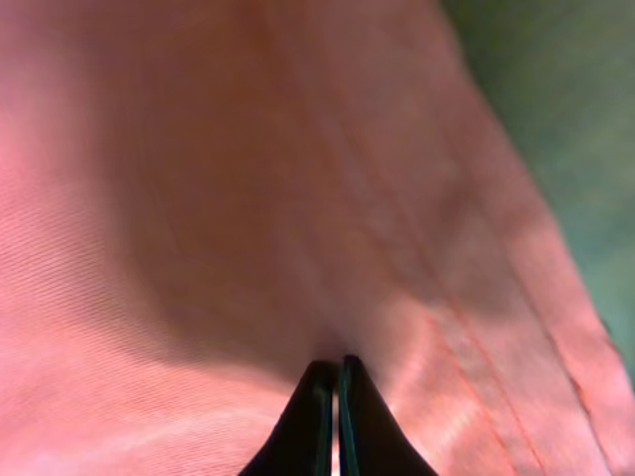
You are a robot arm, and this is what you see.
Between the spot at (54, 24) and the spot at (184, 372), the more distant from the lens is the spot at (184, 372).
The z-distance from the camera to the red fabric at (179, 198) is 8.3 cm.
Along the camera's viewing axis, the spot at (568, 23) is 6.8 cm out.
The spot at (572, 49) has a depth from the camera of 6.9 cm.
